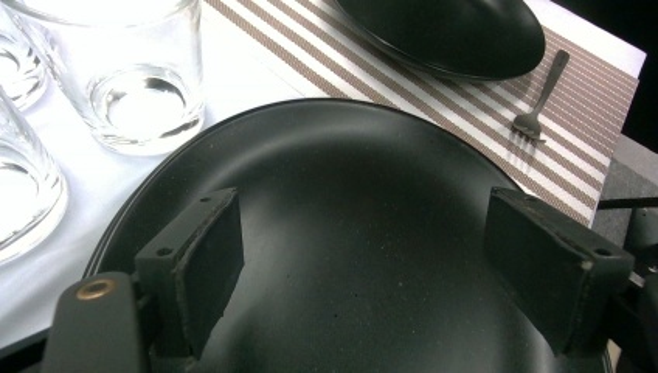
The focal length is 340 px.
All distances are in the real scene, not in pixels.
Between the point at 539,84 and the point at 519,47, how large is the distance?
4.0 cm

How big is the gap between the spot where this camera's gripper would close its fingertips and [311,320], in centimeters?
6.2

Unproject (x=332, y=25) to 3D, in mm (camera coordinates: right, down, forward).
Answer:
(3, -139, 290)

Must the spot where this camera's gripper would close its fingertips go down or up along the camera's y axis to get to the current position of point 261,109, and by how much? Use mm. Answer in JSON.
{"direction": "up", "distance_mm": 48}

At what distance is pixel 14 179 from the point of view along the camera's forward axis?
0.16 m

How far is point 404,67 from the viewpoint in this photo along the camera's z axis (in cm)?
28.1

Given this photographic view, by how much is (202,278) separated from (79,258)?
121 millimetres

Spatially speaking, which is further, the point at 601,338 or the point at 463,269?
the point at 463,269

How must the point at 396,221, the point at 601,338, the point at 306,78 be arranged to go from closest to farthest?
1. the point at 601,338
2. the point at 396,221
3. the point at 306,78

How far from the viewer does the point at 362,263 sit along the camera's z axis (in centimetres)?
16.4

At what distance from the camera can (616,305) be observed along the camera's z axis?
63 mm

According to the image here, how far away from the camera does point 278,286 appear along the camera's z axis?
15.0 centimetres

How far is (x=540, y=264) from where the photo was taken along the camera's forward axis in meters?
0.08

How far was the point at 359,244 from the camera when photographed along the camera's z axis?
0.555 feet

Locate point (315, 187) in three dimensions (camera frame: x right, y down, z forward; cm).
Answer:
(-0.7, 0.0, 18.0)

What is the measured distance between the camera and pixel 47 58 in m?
0.13

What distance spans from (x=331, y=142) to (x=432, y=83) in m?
0.14

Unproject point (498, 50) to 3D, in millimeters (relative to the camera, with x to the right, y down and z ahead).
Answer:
(155, -125, 307)

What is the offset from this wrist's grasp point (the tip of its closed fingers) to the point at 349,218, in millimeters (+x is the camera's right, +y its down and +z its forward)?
(1, 9, 62)

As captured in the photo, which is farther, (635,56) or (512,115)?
(635,56)

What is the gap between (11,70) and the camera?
0.19m

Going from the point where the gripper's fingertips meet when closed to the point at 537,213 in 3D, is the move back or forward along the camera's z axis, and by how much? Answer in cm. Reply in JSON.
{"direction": "back", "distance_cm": 3.3}

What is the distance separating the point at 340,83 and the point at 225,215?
7.58 inches

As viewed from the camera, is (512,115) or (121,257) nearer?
(121,257)

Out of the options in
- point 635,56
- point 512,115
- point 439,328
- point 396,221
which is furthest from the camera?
point 635,56

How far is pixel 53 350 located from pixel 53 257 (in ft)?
0.45

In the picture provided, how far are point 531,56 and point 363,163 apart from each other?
211 millimetres
